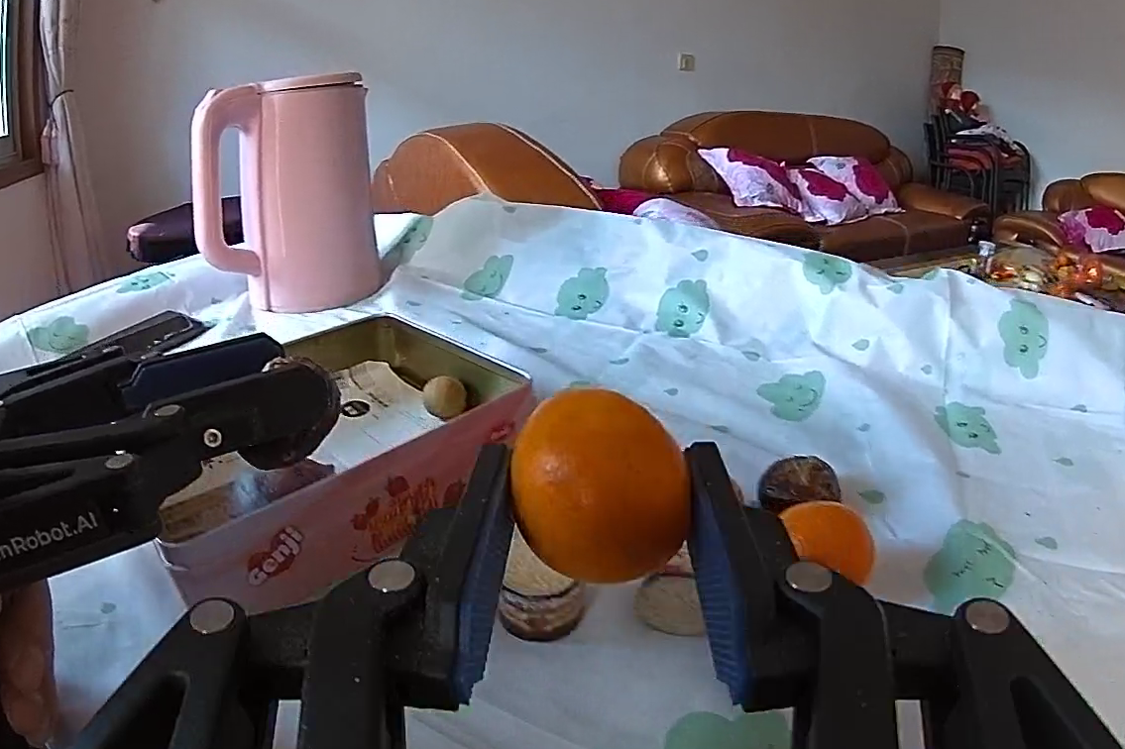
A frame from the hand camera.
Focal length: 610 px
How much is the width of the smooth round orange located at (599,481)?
0.032 m

